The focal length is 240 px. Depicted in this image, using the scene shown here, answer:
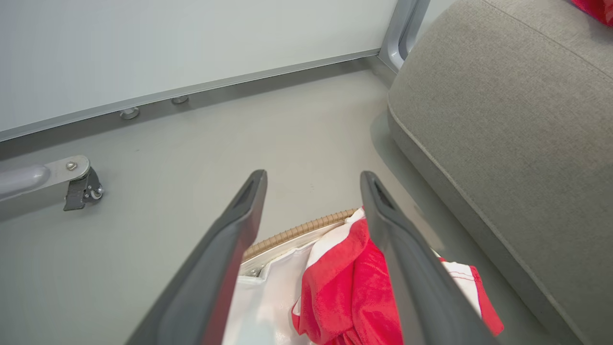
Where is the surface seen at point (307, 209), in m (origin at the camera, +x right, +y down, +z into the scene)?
(0.002, 0.085, 0.444)

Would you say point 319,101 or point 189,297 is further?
point 319,101

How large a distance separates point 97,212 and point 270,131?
1.162 feet

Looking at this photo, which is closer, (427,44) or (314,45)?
(427,44)

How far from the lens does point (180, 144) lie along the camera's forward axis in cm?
48.6

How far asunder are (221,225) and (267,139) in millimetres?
456

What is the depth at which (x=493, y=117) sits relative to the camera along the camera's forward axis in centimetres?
29.2

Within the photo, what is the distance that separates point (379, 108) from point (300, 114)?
0.711 ft

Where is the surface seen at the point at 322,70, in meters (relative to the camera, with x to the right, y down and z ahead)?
(0.045, -0.279, 0.688)

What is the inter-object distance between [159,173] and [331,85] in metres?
0.477

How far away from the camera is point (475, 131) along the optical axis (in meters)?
0.316

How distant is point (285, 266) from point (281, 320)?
0.072 meters

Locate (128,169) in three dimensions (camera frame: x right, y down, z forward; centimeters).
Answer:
(-34.5, 0.9, 44.0)

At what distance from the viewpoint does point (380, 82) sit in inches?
27.07

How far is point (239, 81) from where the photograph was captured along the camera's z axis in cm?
52.2

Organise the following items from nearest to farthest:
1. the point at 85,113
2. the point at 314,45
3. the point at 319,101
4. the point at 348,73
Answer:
1. the point at 85,113
2. the point at 314,45
3. the point at 319,101
4. the point at 348,73

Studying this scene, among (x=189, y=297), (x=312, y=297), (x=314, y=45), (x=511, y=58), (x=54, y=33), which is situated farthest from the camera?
(x=314, y=45)

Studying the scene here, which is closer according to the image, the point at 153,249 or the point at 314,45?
the point at 153,249

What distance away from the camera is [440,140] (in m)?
0.371

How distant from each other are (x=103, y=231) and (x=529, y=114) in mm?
631

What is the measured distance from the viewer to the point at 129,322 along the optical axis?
0.315 metres

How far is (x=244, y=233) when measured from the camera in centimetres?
7.9

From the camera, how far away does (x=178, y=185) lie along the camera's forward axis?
1.431 feet
